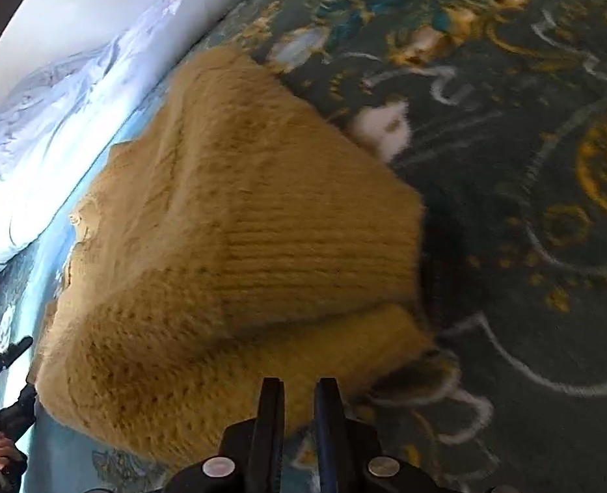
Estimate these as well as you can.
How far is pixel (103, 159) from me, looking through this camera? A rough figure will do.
Around 0.65 meters
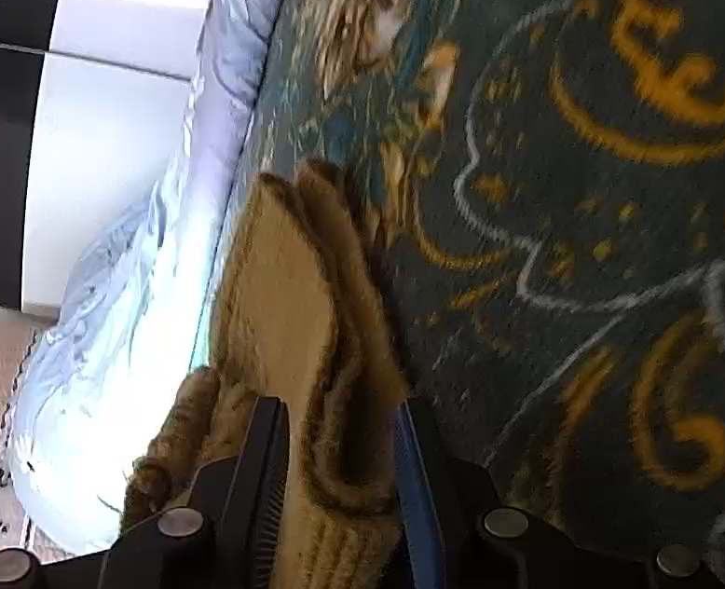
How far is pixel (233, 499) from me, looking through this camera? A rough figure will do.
Around 0.09 meters
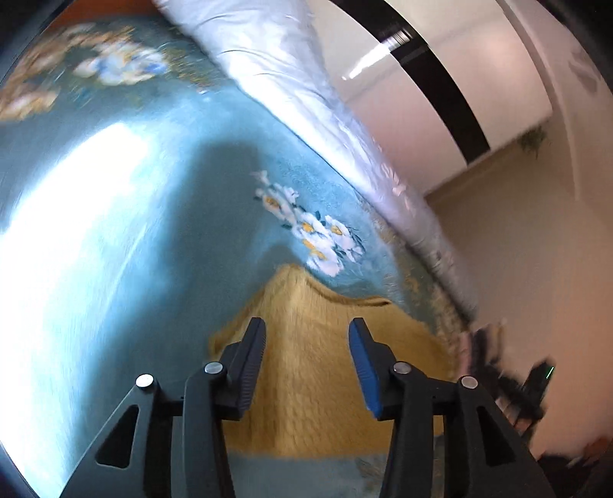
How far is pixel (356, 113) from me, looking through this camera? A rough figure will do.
Around 1.44 meters
